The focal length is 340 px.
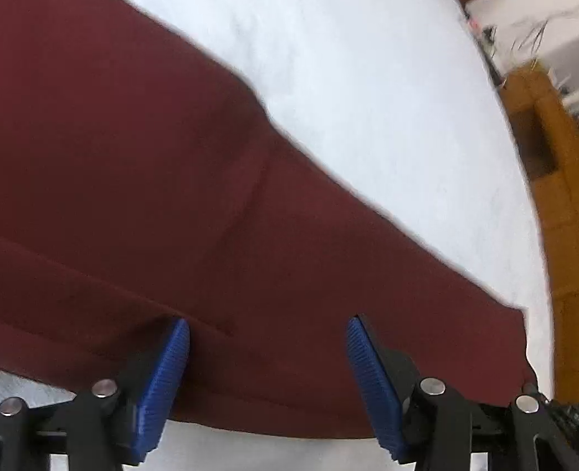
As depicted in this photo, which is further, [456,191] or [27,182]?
[456,191]

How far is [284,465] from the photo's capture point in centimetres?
13.1

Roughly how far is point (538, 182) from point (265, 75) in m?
1.85

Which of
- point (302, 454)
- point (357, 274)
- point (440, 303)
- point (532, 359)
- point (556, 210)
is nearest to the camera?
point (302, 454)

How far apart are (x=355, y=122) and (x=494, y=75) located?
5.936 ft

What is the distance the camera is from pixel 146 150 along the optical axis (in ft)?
0.42

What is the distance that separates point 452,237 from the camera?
309 mm

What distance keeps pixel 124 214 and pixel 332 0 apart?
373 mm

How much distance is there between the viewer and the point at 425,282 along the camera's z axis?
242 millimetres

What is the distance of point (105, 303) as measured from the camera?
0.348ft

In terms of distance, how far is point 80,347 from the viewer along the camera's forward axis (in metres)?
0.10

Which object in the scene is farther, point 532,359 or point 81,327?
point 532,359

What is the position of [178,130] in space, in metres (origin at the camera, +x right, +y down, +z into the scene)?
(-0.048, -0.047, 0.140)

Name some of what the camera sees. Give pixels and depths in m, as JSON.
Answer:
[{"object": "white fleece cover", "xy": [325, 39], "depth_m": 0.284}]

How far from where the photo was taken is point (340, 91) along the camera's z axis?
262mm

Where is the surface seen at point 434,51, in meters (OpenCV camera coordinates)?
(0.284, -0.351, 0.546)

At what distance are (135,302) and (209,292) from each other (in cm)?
3.2

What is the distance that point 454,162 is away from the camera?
38.3 centimetres
